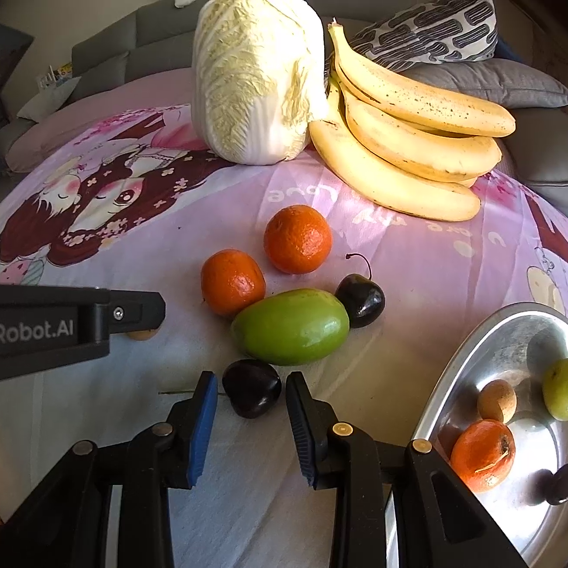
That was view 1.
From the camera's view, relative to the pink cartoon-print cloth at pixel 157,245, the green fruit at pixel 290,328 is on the right.
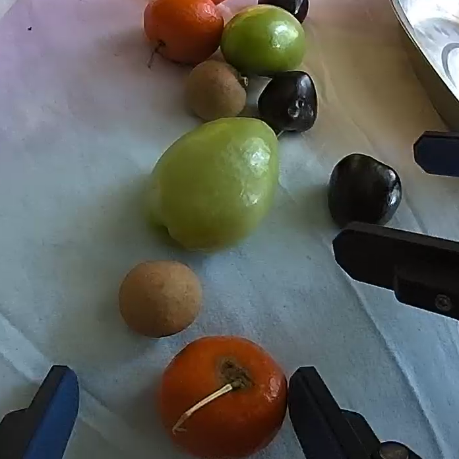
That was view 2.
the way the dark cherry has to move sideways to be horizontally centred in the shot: left.
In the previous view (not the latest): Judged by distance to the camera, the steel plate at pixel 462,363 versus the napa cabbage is closer.
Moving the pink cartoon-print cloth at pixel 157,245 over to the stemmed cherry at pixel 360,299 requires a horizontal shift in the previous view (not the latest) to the right.
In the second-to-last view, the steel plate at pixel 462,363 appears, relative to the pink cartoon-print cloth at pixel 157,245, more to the right.
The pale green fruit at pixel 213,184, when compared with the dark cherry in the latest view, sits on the left.
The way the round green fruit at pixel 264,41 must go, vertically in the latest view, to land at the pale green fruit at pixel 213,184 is down.
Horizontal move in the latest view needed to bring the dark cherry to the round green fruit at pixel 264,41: left.
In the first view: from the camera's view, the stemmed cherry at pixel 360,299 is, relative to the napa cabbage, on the right.
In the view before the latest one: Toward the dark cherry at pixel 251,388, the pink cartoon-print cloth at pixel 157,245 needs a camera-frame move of 69 mm to the right, 81 mm down and 71 mm back.
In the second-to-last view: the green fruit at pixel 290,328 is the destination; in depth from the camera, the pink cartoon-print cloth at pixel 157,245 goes closer
